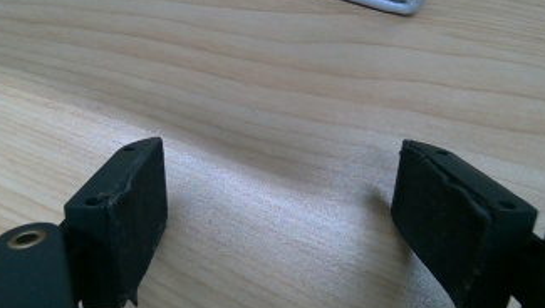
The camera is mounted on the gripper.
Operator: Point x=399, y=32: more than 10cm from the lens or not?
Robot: Yes.
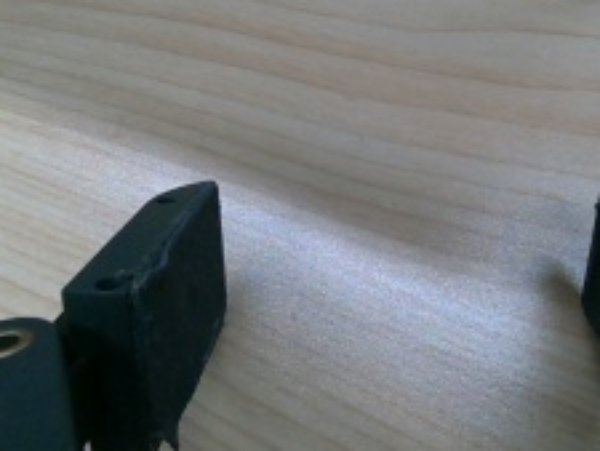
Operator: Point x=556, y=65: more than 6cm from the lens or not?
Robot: Yes.
